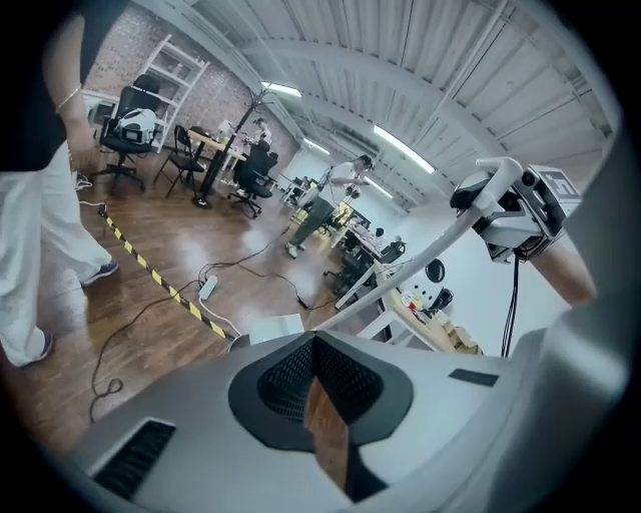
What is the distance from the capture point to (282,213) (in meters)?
3.701

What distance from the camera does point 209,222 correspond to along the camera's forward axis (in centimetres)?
150.9

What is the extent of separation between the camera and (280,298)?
1.335 meters

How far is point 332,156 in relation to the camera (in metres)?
4.636

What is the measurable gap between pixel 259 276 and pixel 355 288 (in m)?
1.059

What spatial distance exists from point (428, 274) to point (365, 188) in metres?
4.853

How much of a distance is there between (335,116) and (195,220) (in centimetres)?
371.6

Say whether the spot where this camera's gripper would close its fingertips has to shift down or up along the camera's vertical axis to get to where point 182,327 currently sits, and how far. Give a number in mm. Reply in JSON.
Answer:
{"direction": "down", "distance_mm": 361}

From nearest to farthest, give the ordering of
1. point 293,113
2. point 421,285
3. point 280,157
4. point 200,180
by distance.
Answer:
1. point 421,285
2. point 200,180
3. point 293,113
4. point 280,157

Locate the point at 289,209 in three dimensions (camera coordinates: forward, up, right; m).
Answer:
(4.593, 1.311, -0.792)

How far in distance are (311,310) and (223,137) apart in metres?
2.716

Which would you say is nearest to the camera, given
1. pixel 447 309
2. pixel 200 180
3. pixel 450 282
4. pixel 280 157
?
pixel 447 309

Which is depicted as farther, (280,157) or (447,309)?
(280,157)

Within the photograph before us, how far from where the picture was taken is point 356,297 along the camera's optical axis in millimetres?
2210

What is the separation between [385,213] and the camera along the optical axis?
4993 mm

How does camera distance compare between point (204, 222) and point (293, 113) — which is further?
point (293, 113)

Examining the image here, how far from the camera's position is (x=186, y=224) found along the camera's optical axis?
1223 millimetres

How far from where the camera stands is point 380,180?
4.629 meters

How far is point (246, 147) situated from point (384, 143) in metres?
2.924

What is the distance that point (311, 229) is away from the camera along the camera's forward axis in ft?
6.946

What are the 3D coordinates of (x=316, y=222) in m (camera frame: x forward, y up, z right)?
(2.071, 0.401, 0.024)

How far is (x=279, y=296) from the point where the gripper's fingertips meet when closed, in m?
1.335

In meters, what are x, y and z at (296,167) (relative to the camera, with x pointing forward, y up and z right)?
(5.162, 3.120, -0.678)

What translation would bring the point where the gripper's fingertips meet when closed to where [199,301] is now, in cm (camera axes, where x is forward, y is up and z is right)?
(68.8, -26.2, -74.2)

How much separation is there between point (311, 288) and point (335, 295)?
0.406 meters

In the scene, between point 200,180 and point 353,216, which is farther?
point 353,216

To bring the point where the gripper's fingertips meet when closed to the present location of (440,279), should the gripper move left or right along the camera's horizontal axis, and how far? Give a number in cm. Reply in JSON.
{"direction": "right", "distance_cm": 87.8}
